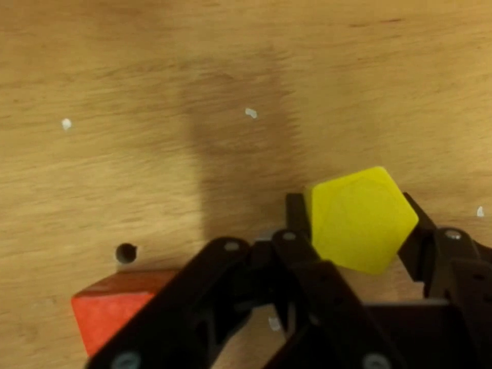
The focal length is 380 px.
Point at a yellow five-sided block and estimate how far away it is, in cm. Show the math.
Position in the image: (366, 210)
Edges: (348, 174), (378, 274)
Size in pixels = sqrt((378 - 348)^2 + (274 - 174)^2) = 104 px
True size ≈ 3.9 cm
Distance = focal length * true size / size in pixels = 380 * 3.9 / 104 = 14.2 cm
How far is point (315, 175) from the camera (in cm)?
17.6
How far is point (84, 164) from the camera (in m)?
0.170
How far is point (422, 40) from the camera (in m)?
0.179
